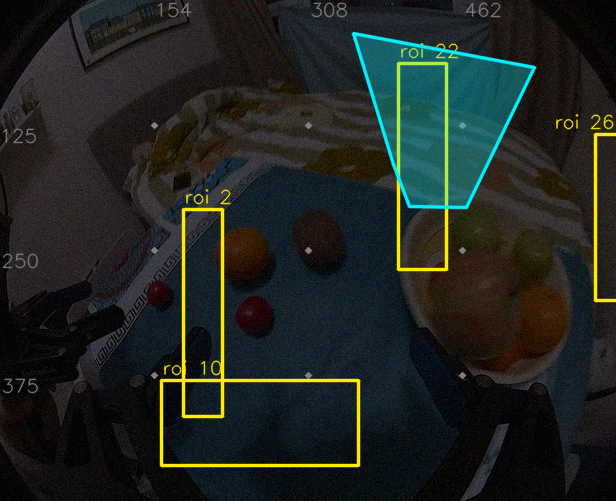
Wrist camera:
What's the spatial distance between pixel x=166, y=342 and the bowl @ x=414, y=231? approx. 283mm
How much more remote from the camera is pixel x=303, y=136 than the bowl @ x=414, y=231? approx. 605mm
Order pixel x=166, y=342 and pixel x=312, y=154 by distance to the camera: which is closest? pixel x=166, y=342
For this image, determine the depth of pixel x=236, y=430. approx. 159mm
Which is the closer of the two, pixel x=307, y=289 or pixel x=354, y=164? pixel x=307, y=289
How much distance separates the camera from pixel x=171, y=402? approx. 63mm
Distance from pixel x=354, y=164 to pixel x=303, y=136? approx. 297mm
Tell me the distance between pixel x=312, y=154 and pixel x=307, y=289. approx. 634mm
